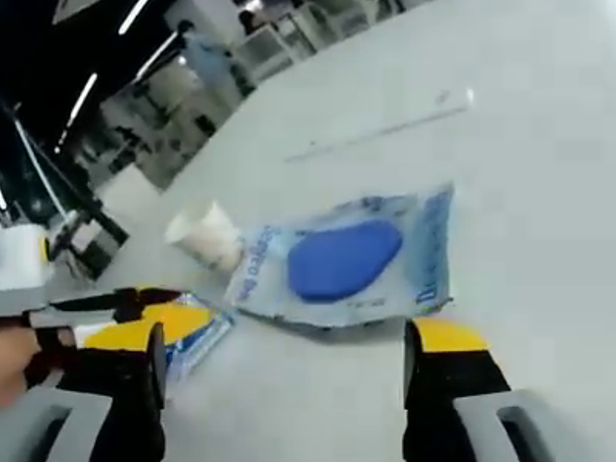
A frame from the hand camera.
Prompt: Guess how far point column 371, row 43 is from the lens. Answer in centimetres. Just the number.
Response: 68.1

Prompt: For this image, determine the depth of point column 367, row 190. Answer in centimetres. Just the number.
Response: 32.6

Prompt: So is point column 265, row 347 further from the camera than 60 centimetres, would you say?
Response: no

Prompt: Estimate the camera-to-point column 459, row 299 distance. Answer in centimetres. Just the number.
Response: 19.1

